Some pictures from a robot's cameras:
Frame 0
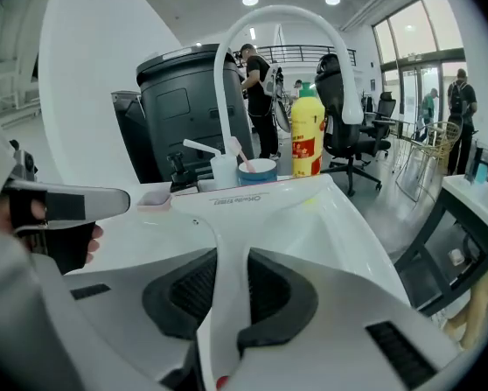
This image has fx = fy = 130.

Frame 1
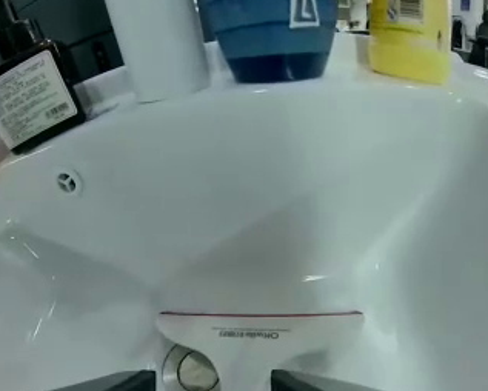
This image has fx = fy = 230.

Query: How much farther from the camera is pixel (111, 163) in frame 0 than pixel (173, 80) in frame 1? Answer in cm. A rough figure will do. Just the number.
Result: 20
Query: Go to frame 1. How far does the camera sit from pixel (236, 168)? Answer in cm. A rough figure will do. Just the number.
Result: 15
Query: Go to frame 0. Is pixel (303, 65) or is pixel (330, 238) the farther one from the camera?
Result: pixel (303, 65)
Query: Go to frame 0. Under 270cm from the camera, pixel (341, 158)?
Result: Yes.
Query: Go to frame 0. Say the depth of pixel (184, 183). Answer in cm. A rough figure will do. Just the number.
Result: 29
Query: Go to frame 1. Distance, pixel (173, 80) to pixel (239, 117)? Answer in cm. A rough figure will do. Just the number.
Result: 5
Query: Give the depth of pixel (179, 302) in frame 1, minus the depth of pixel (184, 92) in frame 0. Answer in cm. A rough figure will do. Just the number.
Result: -29
